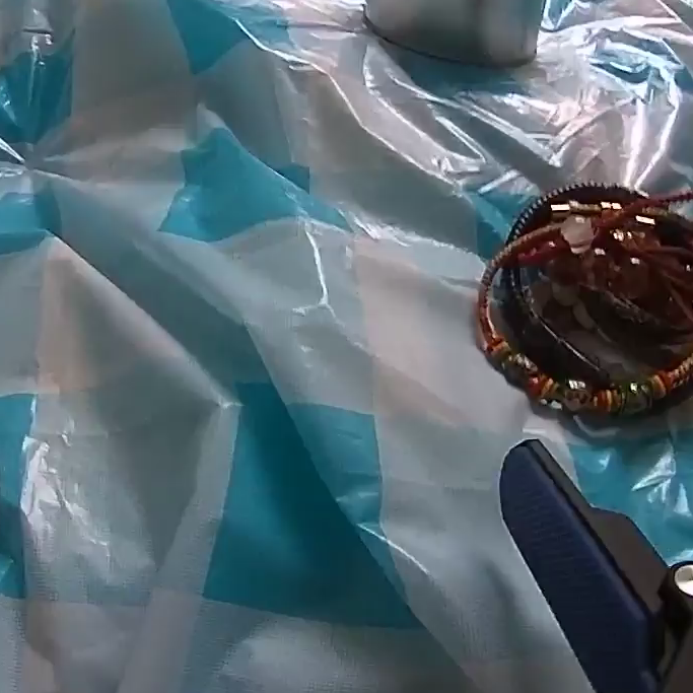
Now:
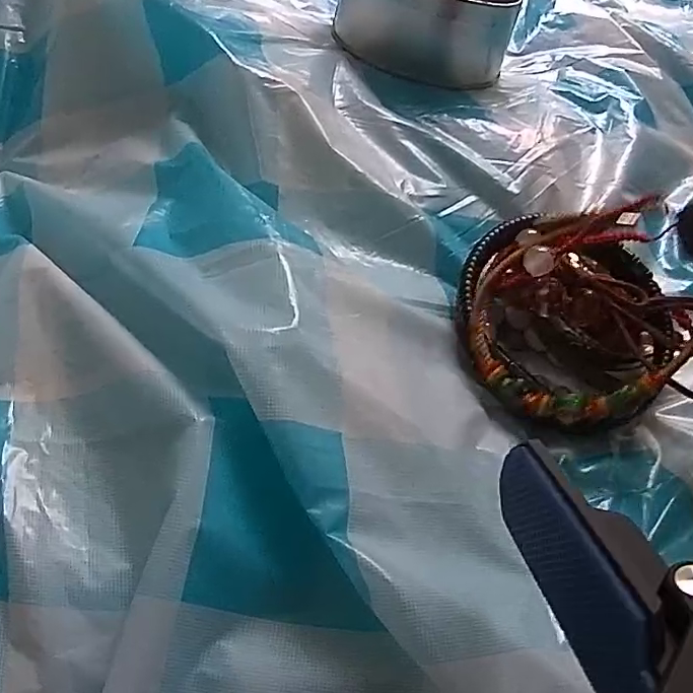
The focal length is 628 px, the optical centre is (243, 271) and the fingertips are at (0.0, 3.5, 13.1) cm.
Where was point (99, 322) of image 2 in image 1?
[123, 310]
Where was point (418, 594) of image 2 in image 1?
[457, 586]
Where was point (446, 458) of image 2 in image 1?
[491, 440]
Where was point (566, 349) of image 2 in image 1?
[617, 323]
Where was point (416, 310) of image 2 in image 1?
[457, 289]
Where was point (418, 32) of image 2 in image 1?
[449, 10]
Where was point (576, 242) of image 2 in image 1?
[624, 214]
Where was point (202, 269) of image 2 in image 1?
[228, 252]
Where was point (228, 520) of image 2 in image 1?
[254, 510]
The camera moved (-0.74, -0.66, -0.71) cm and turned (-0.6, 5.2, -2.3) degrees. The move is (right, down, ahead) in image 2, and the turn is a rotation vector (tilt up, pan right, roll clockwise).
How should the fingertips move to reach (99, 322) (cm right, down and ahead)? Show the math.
Same point in image 1: (123, 310)
Lens distortion: small
Without the rotation = (123, 310) rotated by (0.6, -5.2, 2.3) degrees = (61, 298)
Shift in x = 61 − 99 = -38 px
Pixels from centre = 61 − 243 = -182 px
Depth = (focal length × move right − pixels from centre × move ahead) ÷ shift = (628 × (-0.74) − (-182) × (-0.71)) ÷ (-38) = (-464.72 − 129.22) ÷ (-38) = -593.94 ÷ (-38) = 15.6 cm
Right of the camera = (x − centre x) × depth ÷ focal length = (99 − 243) × 15.6 ÷ 628 = -3.6 cm
Down from the camera = (y − centre y) × depth ÷ focal length = (322 − 271) × 15.6 ÷ 628 = 1.3 cm
Offset = (right, down, depth) − fingertips = (-3.6, 1.3, 15.6) − (0.0, 3.5, 13.1) = (-3.6, -2.2, 2.5) cm
Between the fingers? no
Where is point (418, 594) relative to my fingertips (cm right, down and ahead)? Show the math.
Same point in image 1: (457, 586)
Lens distortion: too large to triangulate
Depth ≈ 11.4 cm
Right of the camera ≈ 3.6 cm
Down from the camera ≈ 6.7 cm
Offset = (right, down, depth) − fingertips = (3.6, 6.7, 11.4) − (0.0, 3.5, 13.1) = (3.6, 3.2, -1.7) cm
Between the fingers? no
